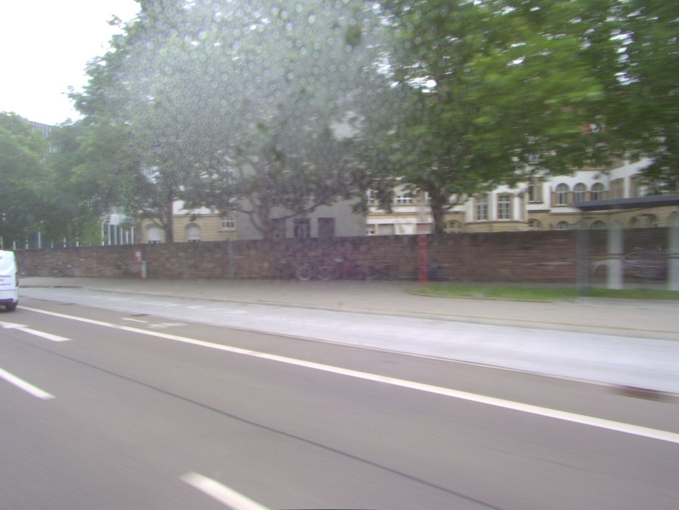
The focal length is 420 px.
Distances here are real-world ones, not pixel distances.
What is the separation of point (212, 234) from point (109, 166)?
2816cm

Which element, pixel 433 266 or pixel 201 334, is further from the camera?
pixel 433 266

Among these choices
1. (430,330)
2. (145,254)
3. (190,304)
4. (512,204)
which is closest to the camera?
(430,330)

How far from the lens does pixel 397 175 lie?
1616 centimetres

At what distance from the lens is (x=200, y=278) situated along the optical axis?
25389mm

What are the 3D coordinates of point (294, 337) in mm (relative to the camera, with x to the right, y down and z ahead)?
(-957, 1674, 8785)

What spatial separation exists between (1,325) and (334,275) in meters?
14.2

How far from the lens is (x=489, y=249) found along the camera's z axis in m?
19.6

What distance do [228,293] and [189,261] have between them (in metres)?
10.9

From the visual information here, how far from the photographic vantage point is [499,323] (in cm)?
932

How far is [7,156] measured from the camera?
1442 inches

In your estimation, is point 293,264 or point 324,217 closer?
point 293,264

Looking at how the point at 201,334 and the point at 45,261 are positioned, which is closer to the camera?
the point at 201,334

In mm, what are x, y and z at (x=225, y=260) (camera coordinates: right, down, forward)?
(-6860, 296, 24734)

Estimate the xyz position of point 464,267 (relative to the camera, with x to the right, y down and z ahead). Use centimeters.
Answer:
(590, 59, 1999)

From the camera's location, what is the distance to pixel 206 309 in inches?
527

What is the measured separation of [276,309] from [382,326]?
14.8 feet

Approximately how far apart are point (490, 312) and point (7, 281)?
47.3ft

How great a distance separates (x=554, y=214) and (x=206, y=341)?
53994mm

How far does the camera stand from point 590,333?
27.1 ft

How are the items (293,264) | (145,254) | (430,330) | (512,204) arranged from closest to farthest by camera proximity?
(430,330) < (293,264) < (145,254) < (512,204)

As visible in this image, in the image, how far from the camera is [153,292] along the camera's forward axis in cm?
1843

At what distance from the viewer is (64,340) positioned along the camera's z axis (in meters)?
8.27
